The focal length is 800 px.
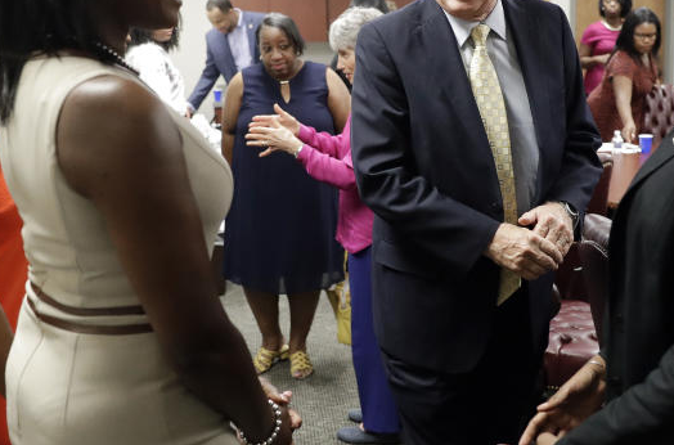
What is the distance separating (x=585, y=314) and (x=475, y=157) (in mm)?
1295

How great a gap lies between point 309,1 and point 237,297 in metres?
4.26

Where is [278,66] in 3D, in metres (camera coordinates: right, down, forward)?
(-0.24, -0.65, 3.33)

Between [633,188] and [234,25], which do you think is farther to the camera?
[234,25]

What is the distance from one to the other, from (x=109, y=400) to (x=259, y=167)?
98.7 inches

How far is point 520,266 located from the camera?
1.57 m

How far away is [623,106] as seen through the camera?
5.15 metres

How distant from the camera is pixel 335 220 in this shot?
3.59 m

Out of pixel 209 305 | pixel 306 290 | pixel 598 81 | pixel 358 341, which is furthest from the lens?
pixel 598 81

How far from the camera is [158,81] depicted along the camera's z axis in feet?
11.6

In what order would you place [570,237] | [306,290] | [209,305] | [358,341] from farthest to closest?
[306,290]
[358,341]
[570,237]
[209,305]

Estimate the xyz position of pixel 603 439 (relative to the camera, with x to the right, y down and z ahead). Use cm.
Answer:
(35, 29, 106)

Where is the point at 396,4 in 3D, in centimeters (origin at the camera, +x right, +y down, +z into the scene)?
(60, -218, 799)

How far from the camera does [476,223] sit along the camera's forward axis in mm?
1589

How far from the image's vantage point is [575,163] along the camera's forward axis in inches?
70.7

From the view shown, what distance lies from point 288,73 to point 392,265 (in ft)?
5.96

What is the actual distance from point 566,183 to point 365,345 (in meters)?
1.24

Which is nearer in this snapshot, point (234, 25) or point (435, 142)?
point (435, 142)

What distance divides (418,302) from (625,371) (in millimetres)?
612

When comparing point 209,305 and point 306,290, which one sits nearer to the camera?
point 209,305

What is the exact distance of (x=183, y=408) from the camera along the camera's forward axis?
3.33 ft

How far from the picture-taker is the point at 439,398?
171 cm

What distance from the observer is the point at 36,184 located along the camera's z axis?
0.96 metres
